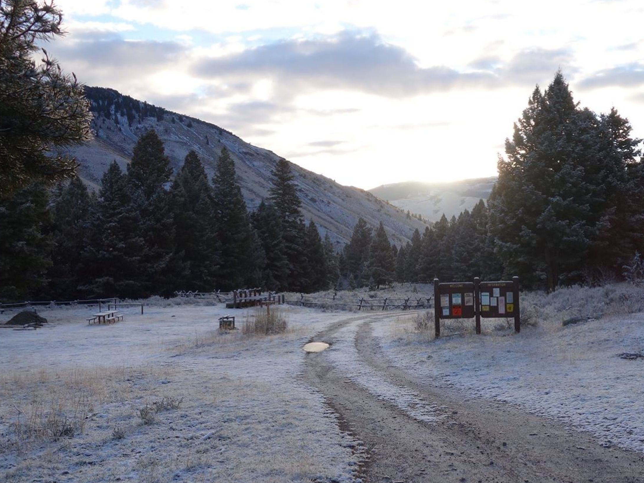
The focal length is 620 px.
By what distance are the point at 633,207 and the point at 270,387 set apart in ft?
125

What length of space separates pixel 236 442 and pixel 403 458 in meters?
2.50

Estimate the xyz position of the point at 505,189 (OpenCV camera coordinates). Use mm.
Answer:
(13194, -3709, 43646)

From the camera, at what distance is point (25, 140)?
705 centimetres

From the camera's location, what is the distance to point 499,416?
397 inches

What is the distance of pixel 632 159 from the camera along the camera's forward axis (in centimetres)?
4960

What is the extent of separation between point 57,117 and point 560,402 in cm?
896

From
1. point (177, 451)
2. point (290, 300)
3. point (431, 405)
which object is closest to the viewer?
point (177, 451)

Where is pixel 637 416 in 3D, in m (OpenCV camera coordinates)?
(5.01, 2.77, 9.21)

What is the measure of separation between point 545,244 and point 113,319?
90.1 feet

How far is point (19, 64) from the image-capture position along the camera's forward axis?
6.95 metres

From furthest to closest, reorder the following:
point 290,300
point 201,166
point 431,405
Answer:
point 201,166 → point 290,300 → point 431,405

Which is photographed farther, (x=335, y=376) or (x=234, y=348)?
(x=234, y=348)

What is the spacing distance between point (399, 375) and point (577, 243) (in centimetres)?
2905

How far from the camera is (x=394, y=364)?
636 inches

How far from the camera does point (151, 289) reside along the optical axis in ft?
194

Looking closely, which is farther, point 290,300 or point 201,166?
point 201,166

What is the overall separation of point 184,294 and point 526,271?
28820 millimetres

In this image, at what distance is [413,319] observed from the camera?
89.4 ft

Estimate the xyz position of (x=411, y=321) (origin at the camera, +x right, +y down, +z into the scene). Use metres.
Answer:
(3.89, 3.46, 26.23)

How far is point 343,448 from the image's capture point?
8.59m

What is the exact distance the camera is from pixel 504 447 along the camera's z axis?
830 cm

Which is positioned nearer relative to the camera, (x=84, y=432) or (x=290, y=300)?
(x=84, y=432)
